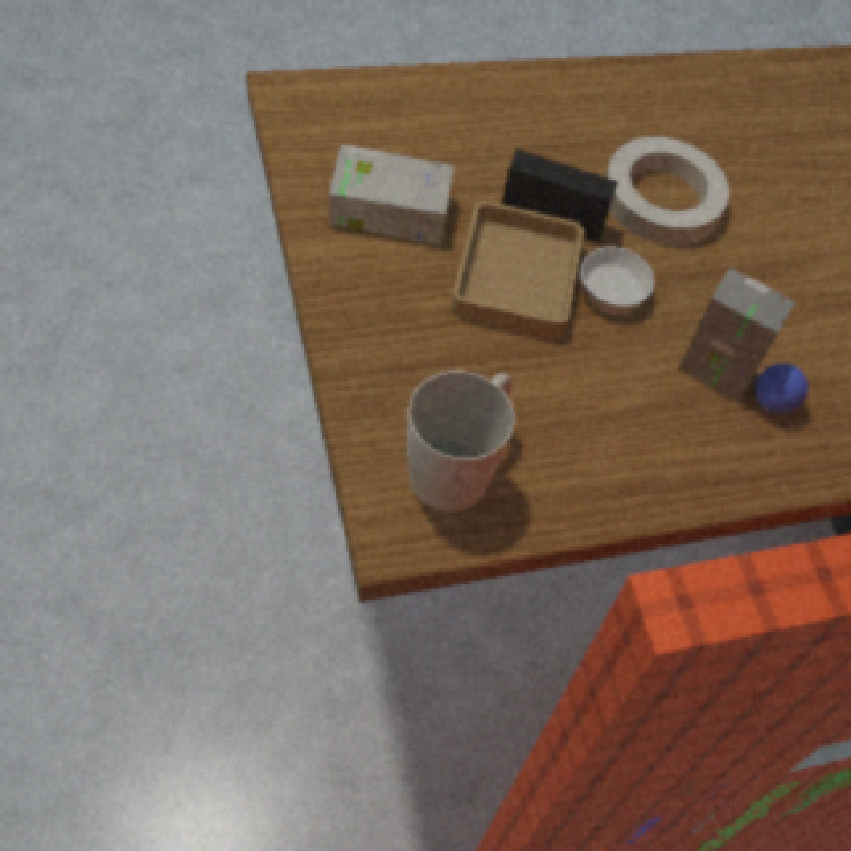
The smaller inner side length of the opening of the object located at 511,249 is 0.090 meters.
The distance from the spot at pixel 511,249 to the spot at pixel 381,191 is 0.123 meters.
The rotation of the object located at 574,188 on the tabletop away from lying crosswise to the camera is 18 deg.
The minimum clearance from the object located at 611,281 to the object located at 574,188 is 0.024 meters.
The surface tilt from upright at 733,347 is 0 deg.
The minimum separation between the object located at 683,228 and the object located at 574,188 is 0.012 meters.
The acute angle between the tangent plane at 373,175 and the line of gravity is 90 deg.
